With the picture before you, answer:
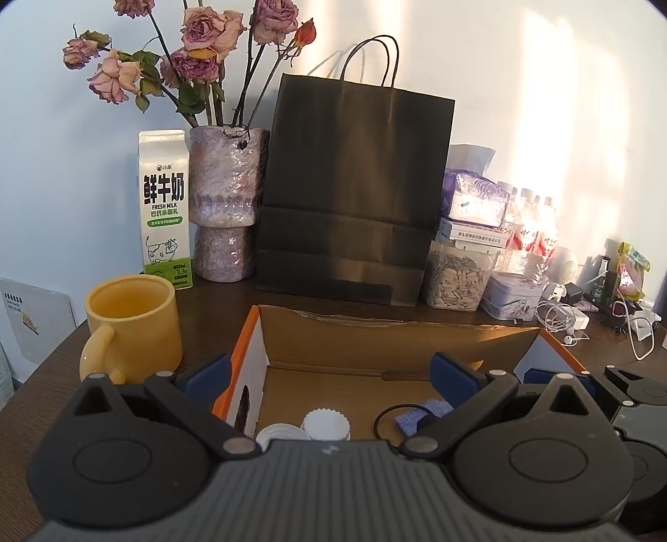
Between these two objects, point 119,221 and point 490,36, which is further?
point 119,221

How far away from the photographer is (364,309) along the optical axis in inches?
18.32

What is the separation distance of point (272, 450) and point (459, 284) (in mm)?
471

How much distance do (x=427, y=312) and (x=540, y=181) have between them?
0.389 meters

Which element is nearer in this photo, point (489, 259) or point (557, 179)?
point (489, 259)

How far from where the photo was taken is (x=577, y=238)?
1.875 feet

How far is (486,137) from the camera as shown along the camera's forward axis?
0.494 m

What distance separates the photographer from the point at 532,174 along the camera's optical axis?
0.517 m

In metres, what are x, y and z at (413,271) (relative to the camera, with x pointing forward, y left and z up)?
(0.467, -0.126, 0.010)

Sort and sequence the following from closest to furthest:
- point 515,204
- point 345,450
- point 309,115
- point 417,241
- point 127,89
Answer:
point 345,450, point 127,89, point 309,115, point 417,241, point 515,204

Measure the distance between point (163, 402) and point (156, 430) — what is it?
1.5cm

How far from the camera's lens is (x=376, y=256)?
1.520 ft

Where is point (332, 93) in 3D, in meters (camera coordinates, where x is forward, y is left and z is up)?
(0.385, -0.002, 0.261)

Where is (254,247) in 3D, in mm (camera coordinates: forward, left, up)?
(496, 126, 50)

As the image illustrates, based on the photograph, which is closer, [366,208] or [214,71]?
[214,71]

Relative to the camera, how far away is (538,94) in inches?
17.68

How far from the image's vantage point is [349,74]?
453mm

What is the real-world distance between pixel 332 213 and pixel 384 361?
22.9cm

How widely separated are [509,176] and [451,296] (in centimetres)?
28.1

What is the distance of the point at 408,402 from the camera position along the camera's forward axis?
0.930 feet

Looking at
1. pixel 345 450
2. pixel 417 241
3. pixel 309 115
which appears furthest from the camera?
pixel 417 241

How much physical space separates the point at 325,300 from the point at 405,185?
0.209 meters

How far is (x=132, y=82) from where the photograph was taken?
0.899 ft
